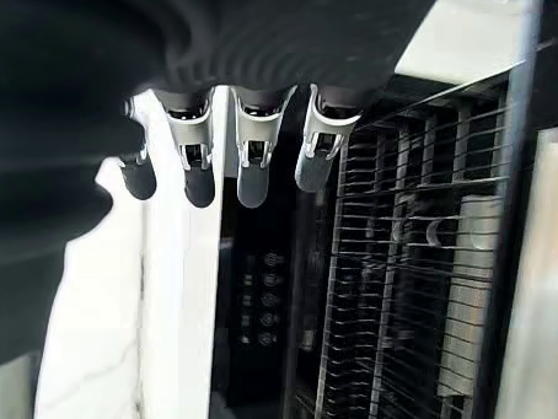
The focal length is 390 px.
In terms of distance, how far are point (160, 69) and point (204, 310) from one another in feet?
1.082

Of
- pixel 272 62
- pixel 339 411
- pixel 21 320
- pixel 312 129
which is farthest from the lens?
pixel 339 411

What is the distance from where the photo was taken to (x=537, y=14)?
252mm

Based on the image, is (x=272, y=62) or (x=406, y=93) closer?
(x=272, y=62)

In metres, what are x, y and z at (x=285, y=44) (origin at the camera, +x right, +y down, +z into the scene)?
(0.001, -0.028, 0.072)

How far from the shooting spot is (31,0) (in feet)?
0.137

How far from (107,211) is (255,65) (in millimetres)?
39

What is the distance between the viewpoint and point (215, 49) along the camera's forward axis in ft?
0.228

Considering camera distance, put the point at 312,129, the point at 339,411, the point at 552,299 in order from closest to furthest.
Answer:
the point at 312,129, the point at 552,299, the point at 339,411

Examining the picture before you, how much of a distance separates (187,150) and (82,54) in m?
0.102

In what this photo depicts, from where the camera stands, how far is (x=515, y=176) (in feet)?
0.826

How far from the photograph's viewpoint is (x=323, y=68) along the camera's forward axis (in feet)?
0.263

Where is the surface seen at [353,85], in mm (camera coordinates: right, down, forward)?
(15, -26, 89)

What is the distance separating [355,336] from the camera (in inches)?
20.54

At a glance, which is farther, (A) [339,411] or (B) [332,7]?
(A) [339,411]

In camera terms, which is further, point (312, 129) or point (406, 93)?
point (406, 93)

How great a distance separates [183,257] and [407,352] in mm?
353

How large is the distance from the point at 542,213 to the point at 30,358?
0.258 meters

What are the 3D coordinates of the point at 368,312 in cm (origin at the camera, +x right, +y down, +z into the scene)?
(11.7, 13.9, 52.9)

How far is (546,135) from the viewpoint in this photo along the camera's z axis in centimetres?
24.7

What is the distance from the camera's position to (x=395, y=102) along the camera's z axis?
1.666 feet

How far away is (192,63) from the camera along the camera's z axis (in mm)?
72
